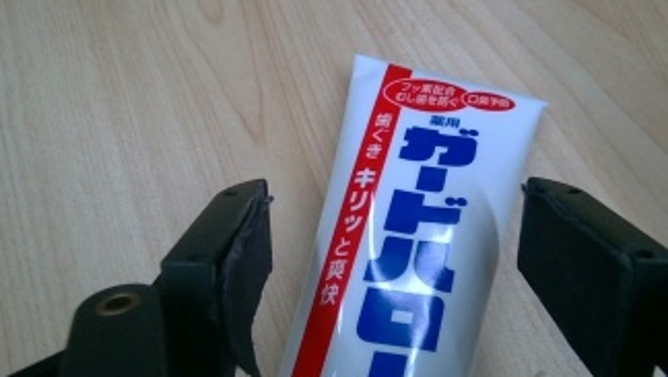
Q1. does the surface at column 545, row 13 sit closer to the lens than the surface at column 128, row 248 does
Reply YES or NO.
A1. NO

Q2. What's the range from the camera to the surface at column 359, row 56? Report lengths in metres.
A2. Roughly 0.140m

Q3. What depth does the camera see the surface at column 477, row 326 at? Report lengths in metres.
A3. Roughly 0.105m

